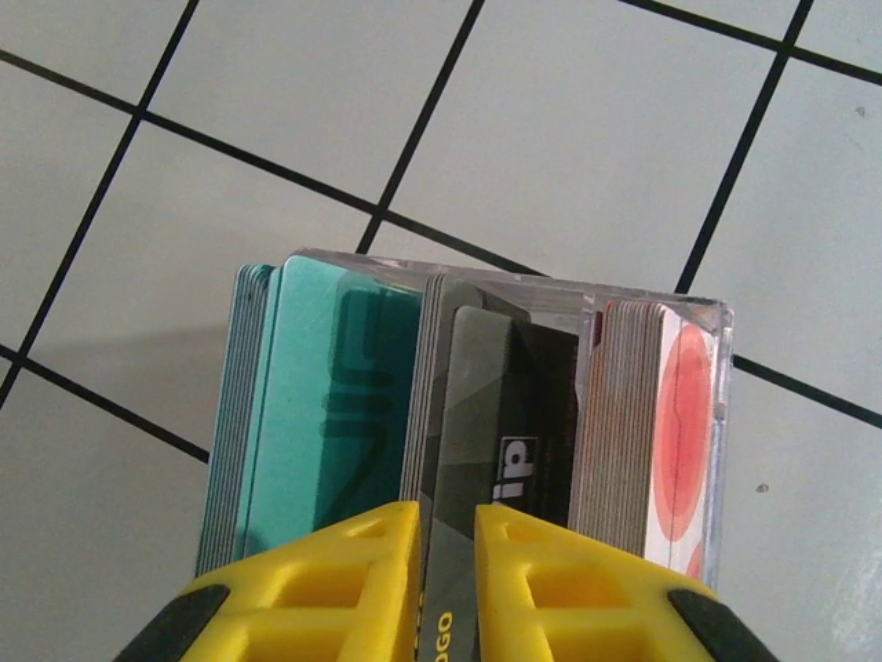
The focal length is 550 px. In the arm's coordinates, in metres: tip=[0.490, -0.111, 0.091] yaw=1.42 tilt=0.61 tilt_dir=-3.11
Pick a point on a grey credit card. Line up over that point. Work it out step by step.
Grey credit card: pixel (510, 393)
Where the gripper would land: (458, 511)
Gap right in the picture ≈ 0.011 m
Gap up in the picture ≈ 0.024 m
Picture right, in the arm's axes = (cos(yaw), sin(yaw)) = (cos(1.42), sin(1.42)) = (0.150, 0.989)
Picture up, in the arm's axes = (-sin(yaw), cos(yaw)) = (-0.989, 0.150)
Move = gap right · picture right + gap up · picture up = 0.011 · (0.150, 0.989) + 0.024 · (-0.989, 0.150) = (-0.022, 0.014) m
Target = tip + move = (0.490, -0.111) + (-0.022, 0.014) = (0.468, -0.097) m
Length of the move = √((-0.022)² + 0.014²) = 0.026 m
Already lined up (within 0.02 m)? 0.026 ≥ 0.02, so no
